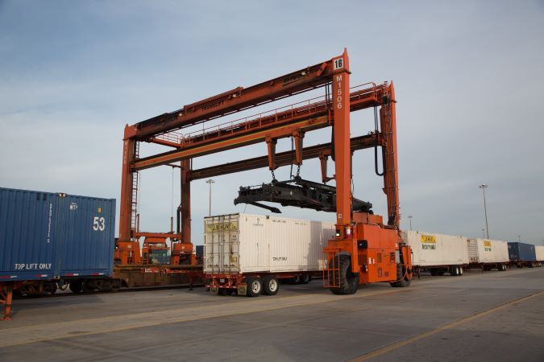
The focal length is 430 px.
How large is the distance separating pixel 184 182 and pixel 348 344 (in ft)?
97.4

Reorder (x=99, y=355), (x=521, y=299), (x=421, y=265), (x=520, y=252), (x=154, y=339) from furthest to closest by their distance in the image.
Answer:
1. (x=520, y=252)
2. (x=421, y=265)
3. (x=521, y=299)
4. (x=154, y=339)
5. (x=99, y=355)

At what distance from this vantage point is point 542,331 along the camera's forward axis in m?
9.45

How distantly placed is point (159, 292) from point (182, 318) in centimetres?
1166

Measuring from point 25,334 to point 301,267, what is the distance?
552 inches

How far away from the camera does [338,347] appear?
7.98 m

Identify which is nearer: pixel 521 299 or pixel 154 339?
pixel 154 339

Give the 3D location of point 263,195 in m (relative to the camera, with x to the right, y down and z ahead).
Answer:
(-0.38, 0.66, 20.25)

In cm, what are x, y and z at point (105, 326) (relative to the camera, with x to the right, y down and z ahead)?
(-430, 375, 1116)

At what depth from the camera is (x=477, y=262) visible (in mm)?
43469

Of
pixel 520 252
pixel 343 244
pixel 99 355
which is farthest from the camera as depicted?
pixel 520 252

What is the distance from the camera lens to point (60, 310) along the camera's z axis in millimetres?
14930

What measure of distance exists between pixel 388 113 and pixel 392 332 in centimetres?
1690

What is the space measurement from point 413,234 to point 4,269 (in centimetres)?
2715

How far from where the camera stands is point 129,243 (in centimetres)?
2817

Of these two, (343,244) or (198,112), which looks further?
(198,112)

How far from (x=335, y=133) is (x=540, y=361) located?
14.9 m

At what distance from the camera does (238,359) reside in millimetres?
7246

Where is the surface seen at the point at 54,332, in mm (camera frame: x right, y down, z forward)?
(-5189, 3623, 10336)

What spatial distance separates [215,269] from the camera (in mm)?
20516

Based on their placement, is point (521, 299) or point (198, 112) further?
point (198, 112)

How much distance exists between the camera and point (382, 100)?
23.6 m

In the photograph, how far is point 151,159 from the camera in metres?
30.7
